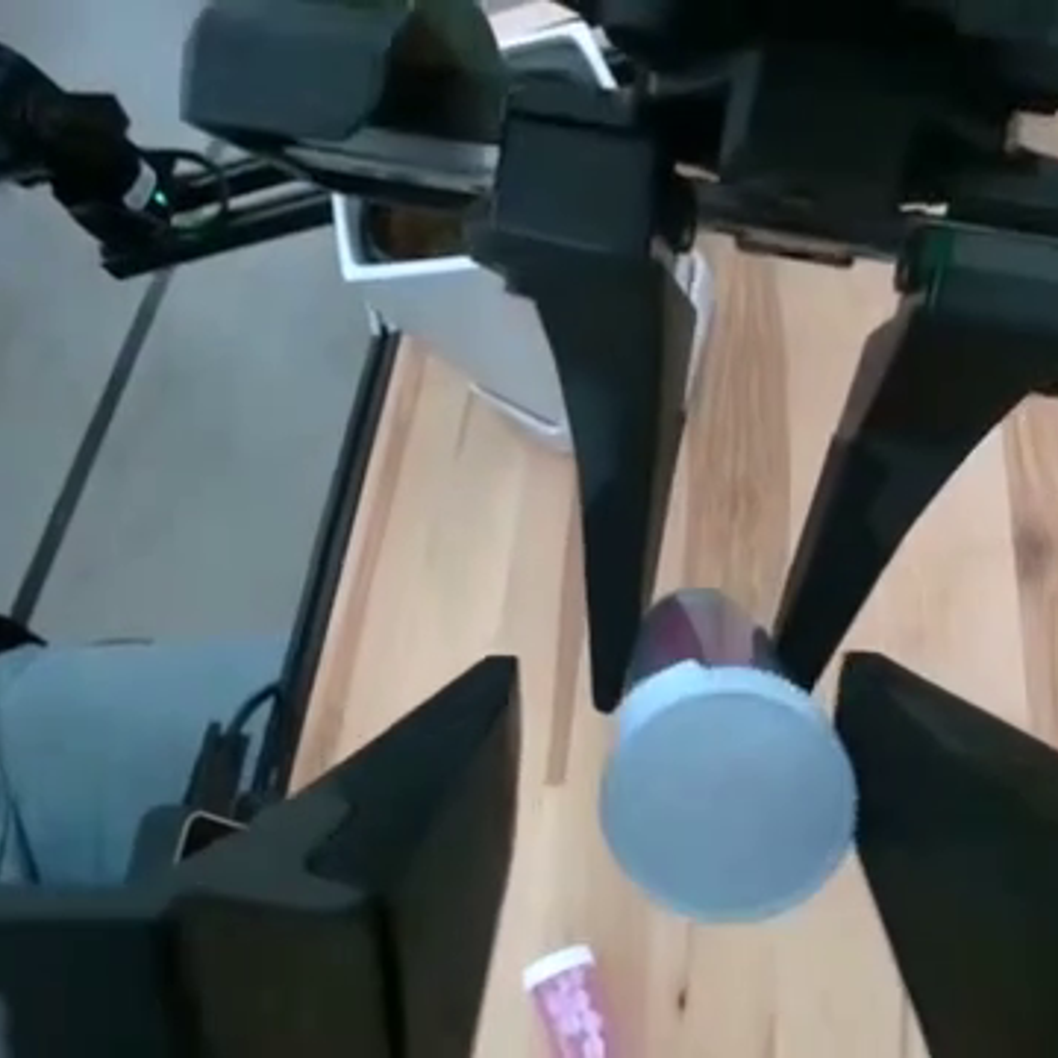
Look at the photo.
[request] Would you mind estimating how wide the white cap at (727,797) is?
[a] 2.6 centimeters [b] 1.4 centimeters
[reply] [a]
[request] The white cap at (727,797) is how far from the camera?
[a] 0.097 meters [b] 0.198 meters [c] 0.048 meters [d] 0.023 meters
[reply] [a]
